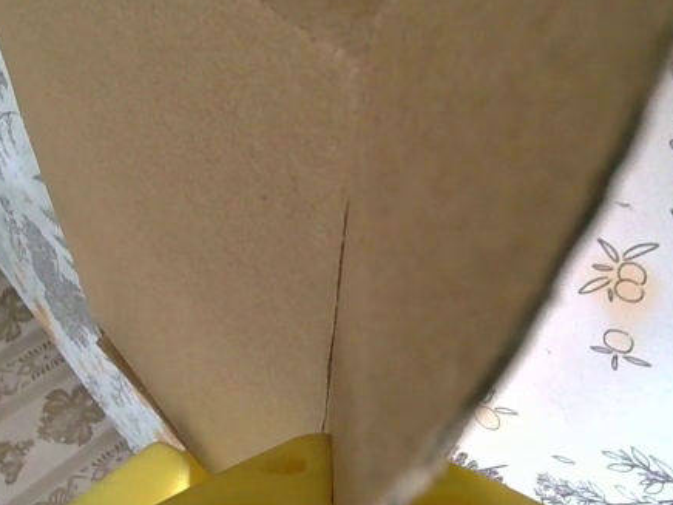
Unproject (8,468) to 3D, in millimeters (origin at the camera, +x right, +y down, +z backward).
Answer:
(-336, 221, -615)

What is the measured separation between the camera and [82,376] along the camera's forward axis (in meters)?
0.584

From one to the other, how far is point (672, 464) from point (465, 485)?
76mm

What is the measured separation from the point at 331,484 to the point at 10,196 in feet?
1.415

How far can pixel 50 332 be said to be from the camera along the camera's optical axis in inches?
23.23

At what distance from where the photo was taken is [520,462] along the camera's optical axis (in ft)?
0.526

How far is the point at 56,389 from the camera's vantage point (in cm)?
66.2

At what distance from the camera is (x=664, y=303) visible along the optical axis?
0.352 ft

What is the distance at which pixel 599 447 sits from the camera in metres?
0.137

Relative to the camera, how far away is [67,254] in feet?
1.281

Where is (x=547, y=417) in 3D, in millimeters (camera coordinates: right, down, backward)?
(50, 39, -144)

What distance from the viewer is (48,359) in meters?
0.673

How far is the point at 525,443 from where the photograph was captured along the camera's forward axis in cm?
15.5

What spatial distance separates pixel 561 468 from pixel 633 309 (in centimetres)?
5.7

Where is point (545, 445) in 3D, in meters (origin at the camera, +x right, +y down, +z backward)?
(0.051, 0.047, -0.150)

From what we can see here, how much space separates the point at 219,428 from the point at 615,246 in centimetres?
13.1
